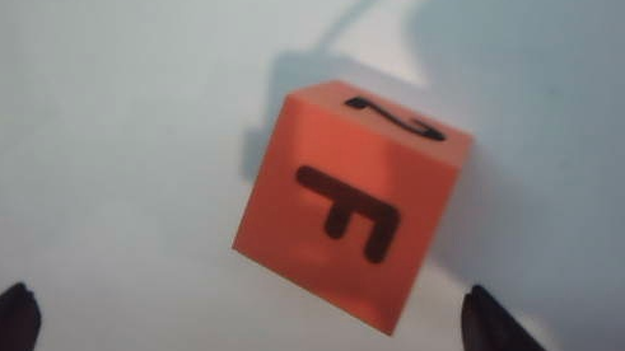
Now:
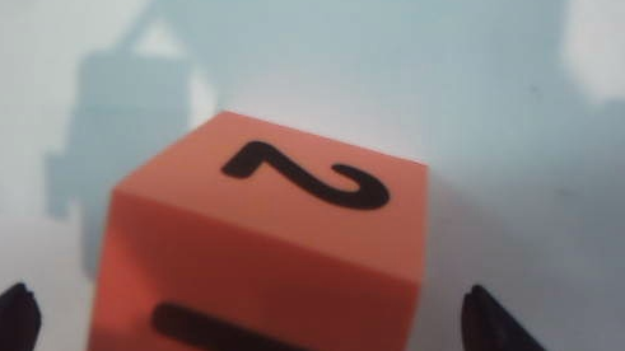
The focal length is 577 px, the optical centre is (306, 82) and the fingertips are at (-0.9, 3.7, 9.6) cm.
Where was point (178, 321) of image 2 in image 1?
[312, 178]
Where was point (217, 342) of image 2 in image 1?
[333, 193]
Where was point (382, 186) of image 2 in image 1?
[441, 134]
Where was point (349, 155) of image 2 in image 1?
[421, 118]
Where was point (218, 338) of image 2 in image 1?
[334, 191]
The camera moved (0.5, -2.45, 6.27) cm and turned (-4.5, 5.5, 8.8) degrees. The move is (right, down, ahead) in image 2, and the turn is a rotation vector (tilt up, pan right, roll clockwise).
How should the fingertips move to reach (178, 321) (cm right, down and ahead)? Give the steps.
Same point in image 1: (312, 178)
Lens distortion: small
Without the rotation = (312, 178) rotated by (4.5, -5.5, -8.8) degrees = (268, 134)
Parallax in y = 134 − 321 = -187 px
Pixels from centre = 134 − 82 = 52 px
Depth = (focal length × move down − pixels from centre × move ahead) ÷ parallax = (577 × (-2.45) − 52 × 6.27) ÷ (-187) = (-1413.65 − 326.04) ÷ (-187) = -1739.69 ÷ (-187) = 9.3 cm
Right of the camera = (x − centre x) × depth ÷ focal length = (178 − 306) × 9.3 ÷ 577 = -2.1 cm
Down from the camera = (y − centre y) × depth ÷ focal length = (321 − 82) × 9.3 ÷ 577 = 3.9 cm
From the fingertips = (right, down, depth) − fingertips = (-2.1, 3.9, 9.3) − (-0.9, 3.7, 9.6) = (-1.2, 0.2, -0.3) cm
Is that point where the fingertips would close? yes
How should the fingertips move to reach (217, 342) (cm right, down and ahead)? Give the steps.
Same point in image 1: (333, 193)
Lens distortion: small
Without the rotation = (333, 193) rotated by (4.5, -5.5, -8.8) degrees = (291, 146)
Parallax in y = 146 − 342 = -196 px
Pixels from centre = 146 − 82 = 64 px
Depth = (focal length × move down − pixels from centre × move ahead) ÷ parallax = (577 × (-2.45) − 64 × 6.27) ÷ (-196) = (-1413.65 − 401.28) ÷ (-196) = -1814.93 ÷ (-196) = 9.3 cm
Right of the camera = (x − centre x) × depth ÷ focal length = (217 − 306) × 9.3 ÷ 577 = -1.4 cm
Down from the camera = (y − centre y) × depth ÷ focal length = (342 − 82) × 9.3 ÷ 577 = 4.2 cm
From the fingertips = (right, down, depth) − fingertips = (-1.4, 4.2, 9.3) − (-0.9, 3.7, 9.6) = (-0.5, 0.5, -0.3) cm
Is that point where the fingertips would close? yes
